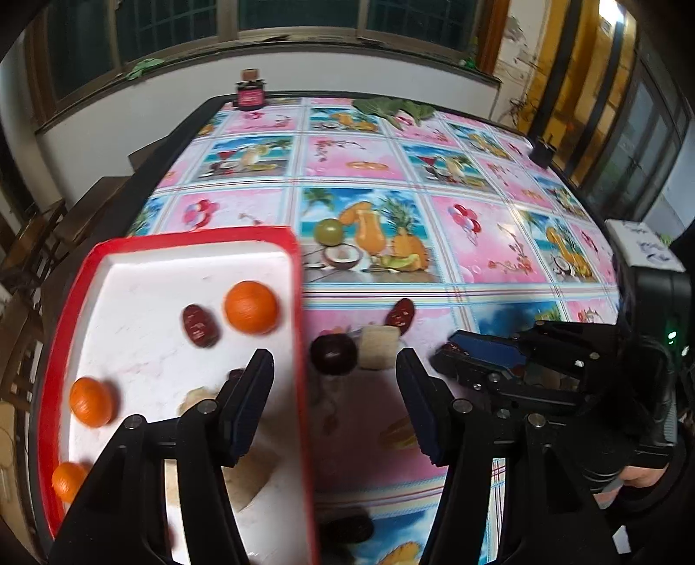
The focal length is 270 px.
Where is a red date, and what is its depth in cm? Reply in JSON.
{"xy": [201, 328], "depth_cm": 15.6}
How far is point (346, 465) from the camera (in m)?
0.135
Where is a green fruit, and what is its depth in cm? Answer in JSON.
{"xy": [329, 232], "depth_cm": 22.3}
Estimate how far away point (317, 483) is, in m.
0.127
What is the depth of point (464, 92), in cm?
101.3
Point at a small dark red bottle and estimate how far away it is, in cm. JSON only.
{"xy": [249, 91], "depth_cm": 40.6}
